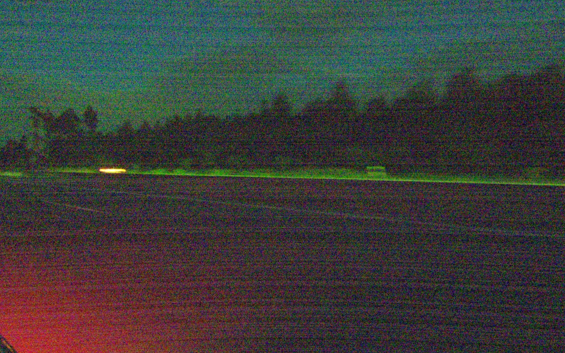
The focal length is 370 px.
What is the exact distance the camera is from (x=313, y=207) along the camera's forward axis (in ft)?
37.5

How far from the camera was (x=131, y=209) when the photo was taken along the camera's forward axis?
38.8ft

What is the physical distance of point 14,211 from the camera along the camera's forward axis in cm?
1228

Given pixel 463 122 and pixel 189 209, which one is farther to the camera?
pixel 463 122

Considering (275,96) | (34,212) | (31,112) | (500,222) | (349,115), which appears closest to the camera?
(500,222)

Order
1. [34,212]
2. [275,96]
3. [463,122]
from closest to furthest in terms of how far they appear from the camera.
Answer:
1. [34,212]
2. [463,122]
3. [275,96]

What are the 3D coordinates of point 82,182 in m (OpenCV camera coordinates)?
(-13.56, 0.38, 25.13)

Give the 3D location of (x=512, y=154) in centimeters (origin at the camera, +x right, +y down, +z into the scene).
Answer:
(2862, -266, 4521)

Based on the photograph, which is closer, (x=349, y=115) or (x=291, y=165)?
(x=291, y=165)

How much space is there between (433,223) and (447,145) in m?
42.2

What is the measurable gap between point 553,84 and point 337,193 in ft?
138

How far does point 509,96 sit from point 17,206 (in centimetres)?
4990

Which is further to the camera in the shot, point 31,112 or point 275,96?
point 275,96

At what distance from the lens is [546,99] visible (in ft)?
132

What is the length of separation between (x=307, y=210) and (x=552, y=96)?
4188cm

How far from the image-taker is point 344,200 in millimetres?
11212

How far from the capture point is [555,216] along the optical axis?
768cm

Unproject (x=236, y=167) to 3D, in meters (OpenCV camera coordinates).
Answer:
(-6.80, -1.35, 54.43)

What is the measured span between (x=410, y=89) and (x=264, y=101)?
2972 centimetres

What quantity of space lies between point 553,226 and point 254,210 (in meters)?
7.33

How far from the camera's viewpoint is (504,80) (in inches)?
2088

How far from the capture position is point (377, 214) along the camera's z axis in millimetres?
9721

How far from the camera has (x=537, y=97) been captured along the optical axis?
141ft
